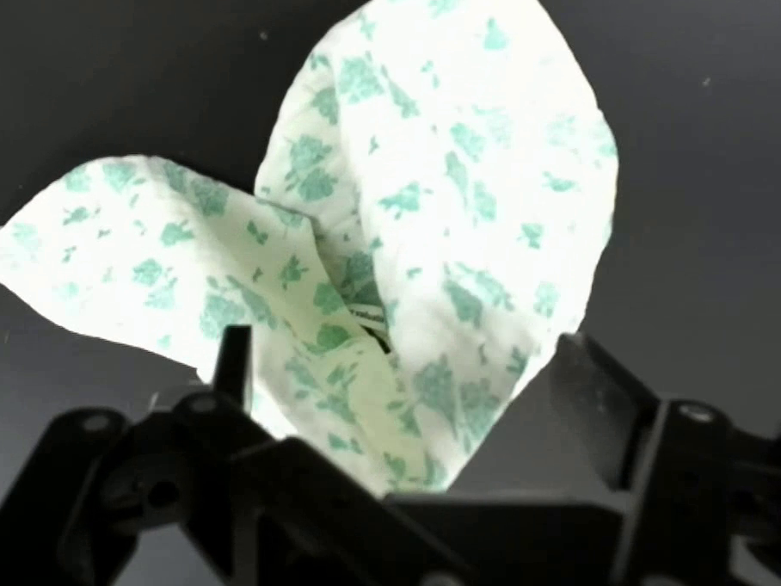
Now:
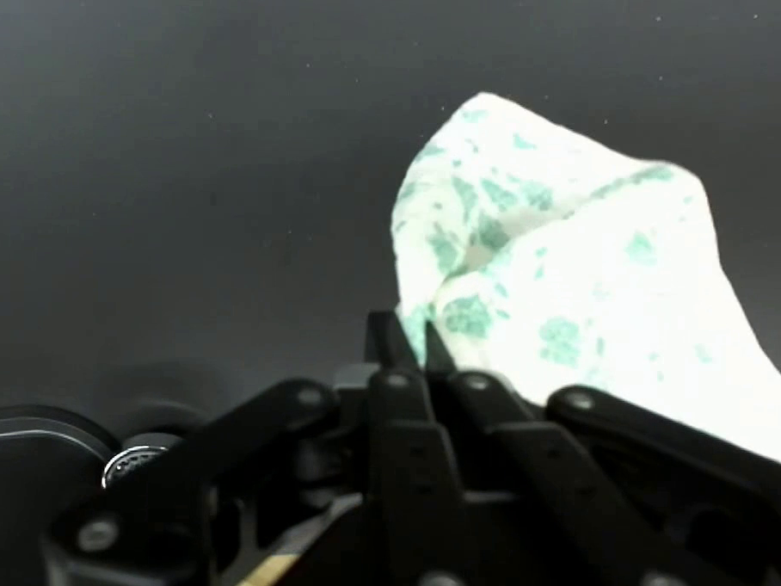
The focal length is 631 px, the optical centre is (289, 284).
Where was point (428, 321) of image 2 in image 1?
moved
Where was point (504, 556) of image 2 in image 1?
on the gripper
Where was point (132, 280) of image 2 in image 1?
out of view
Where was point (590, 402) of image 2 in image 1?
on the gripper
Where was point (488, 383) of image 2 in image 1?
on the gripper
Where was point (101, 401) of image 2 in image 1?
out of view
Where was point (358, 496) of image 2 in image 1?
on the gripper
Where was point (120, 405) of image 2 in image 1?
out of view
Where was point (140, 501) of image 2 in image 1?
on the gripper
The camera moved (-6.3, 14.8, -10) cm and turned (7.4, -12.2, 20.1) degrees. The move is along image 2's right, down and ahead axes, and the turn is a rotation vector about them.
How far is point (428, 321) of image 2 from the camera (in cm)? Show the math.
Match in image 1: it moved, so can't triangulate
Estimated depth ≈ 15.4 cm
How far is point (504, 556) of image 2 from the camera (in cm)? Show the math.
Match in image 1: it moves with the camera, so can't triangulate
Estimated depth ≈ 8.5 cm
